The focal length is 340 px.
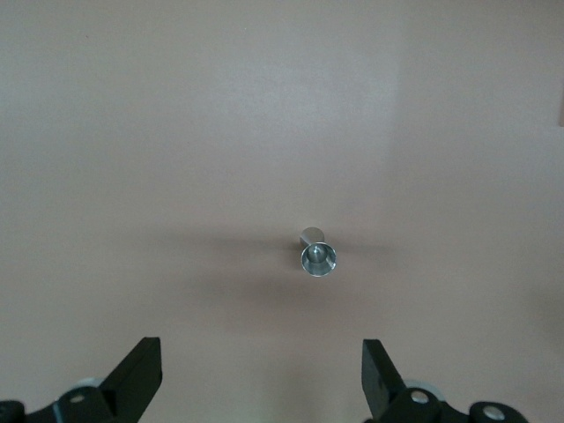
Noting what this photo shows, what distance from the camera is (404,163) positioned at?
0.55 metres

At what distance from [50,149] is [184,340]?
0.39 m

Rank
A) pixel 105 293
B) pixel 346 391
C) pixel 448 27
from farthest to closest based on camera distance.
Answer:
pixel 346 391, pixel 105 293, pixel 448 27

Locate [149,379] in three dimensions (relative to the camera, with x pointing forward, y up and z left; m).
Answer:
(0.137, -0.067, 0.055)

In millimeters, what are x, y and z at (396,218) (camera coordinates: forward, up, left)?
(571, -7, -186)

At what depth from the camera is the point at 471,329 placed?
2.019 feet

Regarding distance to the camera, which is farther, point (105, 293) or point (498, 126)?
point (105, 293)

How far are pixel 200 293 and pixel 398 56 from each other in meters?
0.50

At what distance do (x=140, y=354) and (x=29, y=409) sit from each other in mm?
712

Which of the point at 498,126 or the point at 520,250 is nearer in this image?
the point at 498,126

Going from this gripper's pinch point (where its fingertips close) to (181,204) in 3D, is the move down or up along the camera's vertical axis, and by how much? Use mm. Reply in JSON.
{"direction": "up", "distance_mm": 79}

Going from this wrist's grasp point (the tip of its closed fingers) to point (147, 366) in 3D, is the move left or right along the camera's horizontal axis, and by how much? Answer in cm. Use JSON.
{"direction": "left", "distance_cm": 4.5}

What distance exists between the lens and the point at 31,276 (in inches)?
22.66

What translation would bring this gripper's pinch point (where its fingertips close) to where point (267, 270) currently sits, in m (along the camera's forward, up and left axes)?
(0.419, -0.032, 0.020)

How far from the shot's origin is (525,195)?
0.57 meters

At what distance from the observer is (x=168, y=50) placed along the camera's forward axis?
512mm

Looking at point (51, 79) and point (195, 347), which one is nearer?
point (51, 79)

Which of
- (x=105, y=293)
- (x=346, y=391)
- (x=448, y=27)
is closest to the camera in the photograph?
(x=448, y=27)

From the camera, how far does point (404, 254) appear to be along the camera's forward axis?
1.916 ft

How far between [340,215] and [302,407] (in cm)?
37.3

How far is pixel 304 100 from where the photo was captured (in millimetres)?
531

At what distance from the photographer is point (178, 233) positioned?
22.31 inches

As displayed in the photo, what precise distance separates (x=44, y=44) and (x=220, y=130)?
0.29m

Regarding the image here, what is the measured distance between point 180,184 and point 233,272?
172 mm

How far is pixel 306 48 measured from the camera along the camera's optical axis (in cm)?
51.6

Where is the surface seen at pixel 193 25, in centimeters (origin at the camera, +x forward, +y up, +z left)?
(50.5, 28.3, 13.7)

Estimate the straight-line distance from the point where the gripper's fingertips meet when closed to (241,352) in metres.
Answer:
0.49
